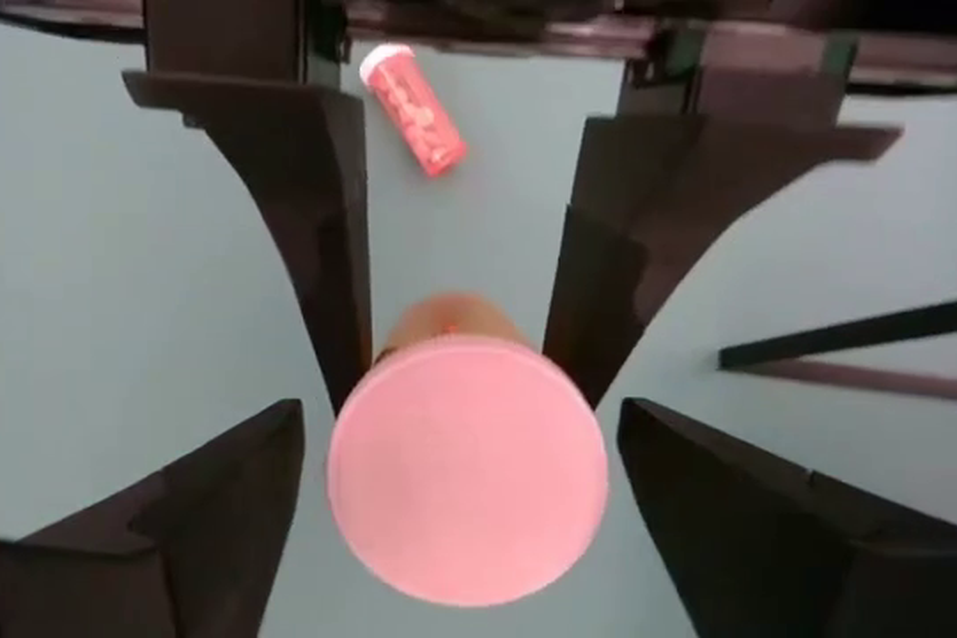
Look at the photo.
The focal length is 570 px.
how much distance between gripper fingers and the cap
Give it in centimetres.
2.2 cm
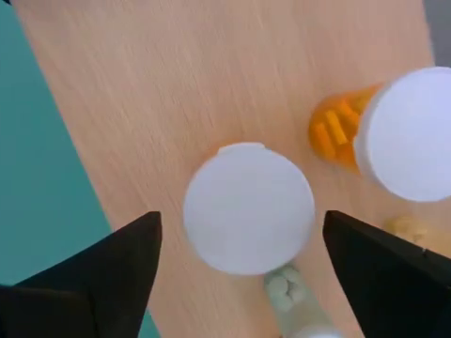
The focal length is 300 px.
how much distance between gripper fingers and the orange bottle
Give it in centimetres.
6.8 cm
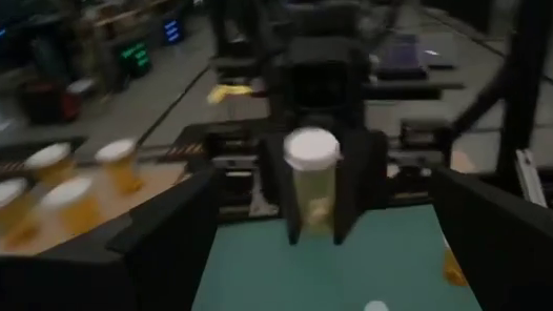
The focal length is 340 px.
how much distance between gripper fingers and the held bottle near [310, 180]
Give it in centimetres.
6.1 cm
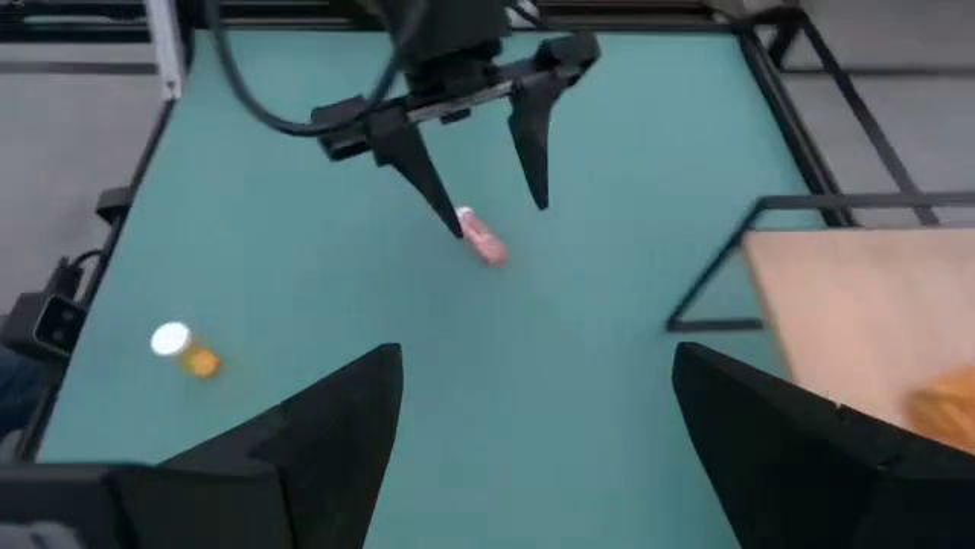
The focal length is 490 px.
how much distance between gripper fingers and the pink bottle near [480, 241]
Give it in centimetres.
37.3 cm
